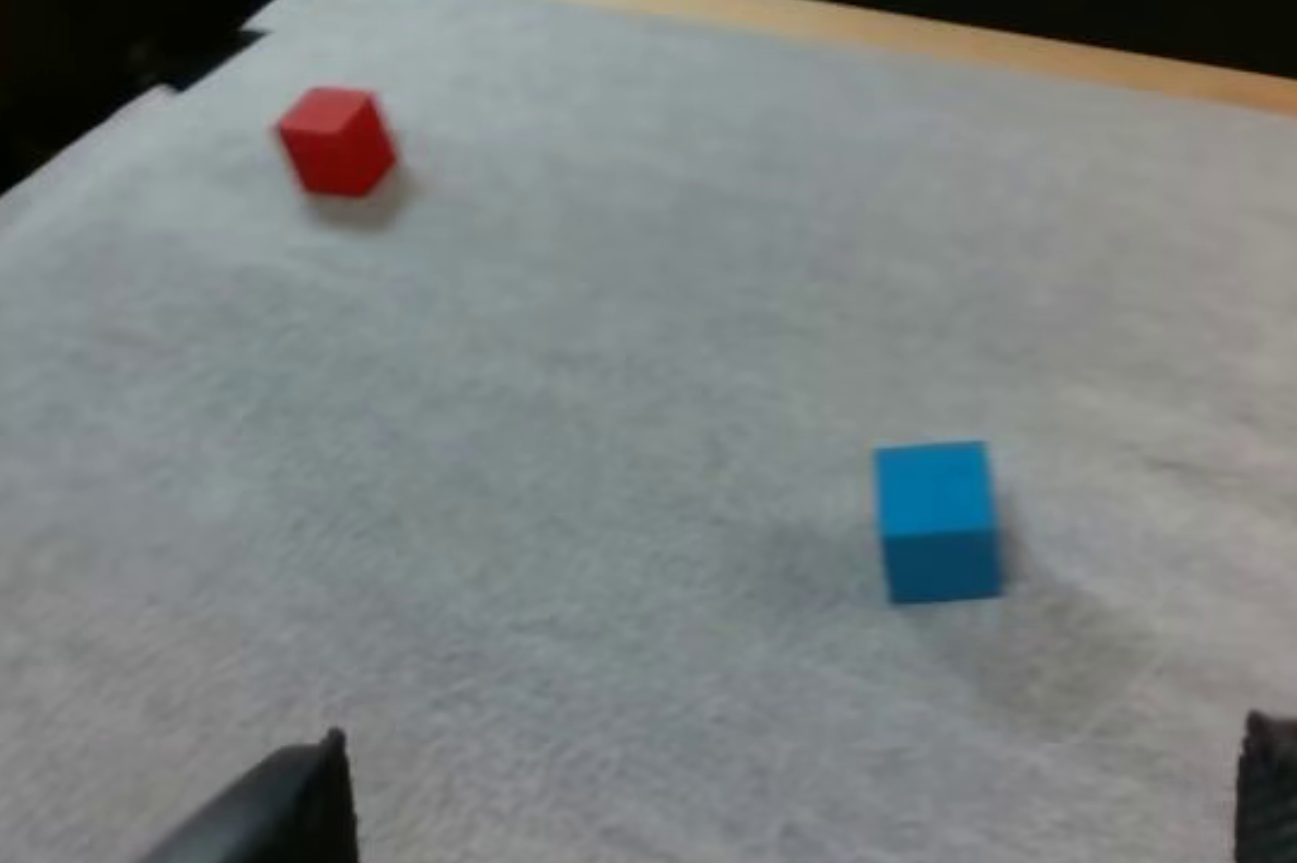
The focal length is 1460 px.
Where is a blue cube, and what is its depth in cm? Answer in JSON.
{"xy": [938, 535], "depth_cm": 49.1}
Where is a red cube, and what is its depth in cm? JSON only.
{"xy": [332, 133], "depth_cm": 72.3}
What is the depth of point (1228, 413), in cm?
55.7
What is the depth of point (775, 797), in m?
0.47
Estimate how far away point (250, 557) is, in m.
0.58
